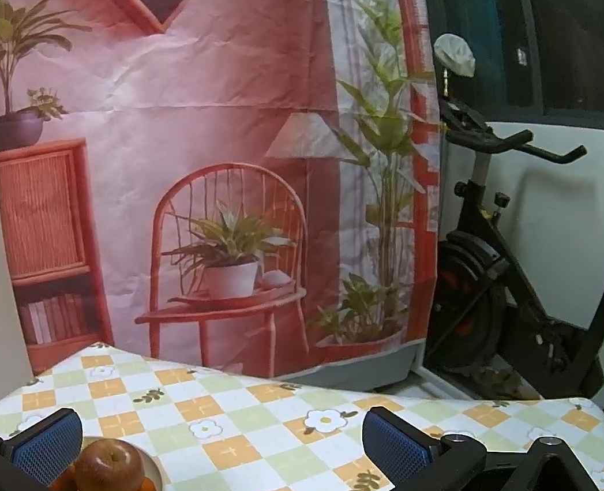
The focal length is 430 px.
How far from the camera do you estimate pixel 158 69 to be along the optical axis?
899mm

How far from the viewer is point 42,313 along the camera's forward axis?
0.84 meters

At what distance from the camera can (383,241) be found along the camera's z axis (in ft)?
4.28

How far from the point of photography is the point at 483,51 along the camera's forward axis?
1.70 meters

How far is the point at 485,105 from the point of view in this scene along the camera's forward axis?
1.73 metres

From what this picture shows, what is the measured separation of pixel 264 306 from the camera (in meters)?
1.14

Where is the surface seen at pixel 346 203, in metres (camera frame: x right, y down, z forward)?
(0.127, -0.120, 1.216)

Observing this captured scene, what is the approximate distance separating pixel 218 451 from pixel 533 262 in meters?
1.41

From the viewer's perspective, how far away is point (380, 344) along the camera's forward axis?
1369mm

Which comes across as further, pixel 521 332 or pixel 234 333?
pixel 521 332

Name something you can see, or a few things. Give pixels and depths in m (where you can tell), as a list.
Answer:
- bowl [154, 473]
- dark apple [110, 469]: 0.301 m

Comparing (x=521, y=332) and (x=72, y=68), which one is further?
(x=521, y=332)

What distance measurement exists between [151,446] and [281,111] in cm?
86.0

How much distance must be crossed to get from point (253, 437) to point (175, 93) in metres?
0.78

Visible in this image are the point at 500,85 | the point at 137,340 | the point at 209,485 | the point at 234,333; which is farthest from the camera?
the point at 500,85

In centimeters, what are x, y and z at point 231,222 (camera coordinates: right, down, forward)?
(-17.3, -5.6, 105.2)

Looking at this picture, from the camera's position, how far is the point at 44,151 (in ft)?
2.61

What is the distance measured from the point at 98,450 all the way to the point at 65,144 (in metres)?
0.73
